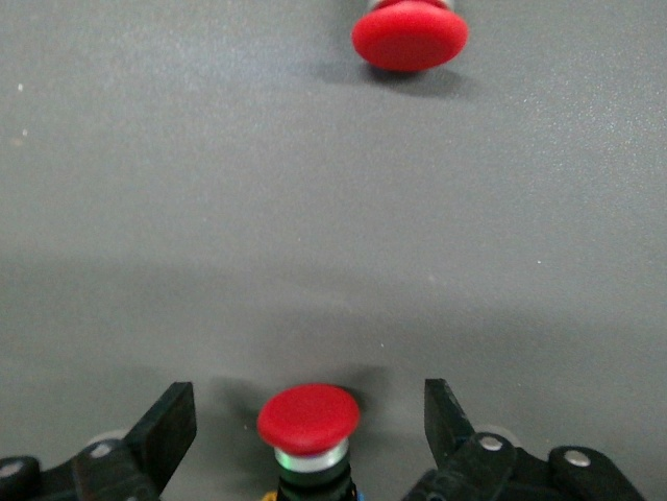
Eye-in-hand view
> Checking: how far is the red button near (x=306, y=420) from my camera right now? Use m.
0.149 m
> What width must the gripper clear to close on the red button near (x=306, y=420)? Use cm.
3.8 cm
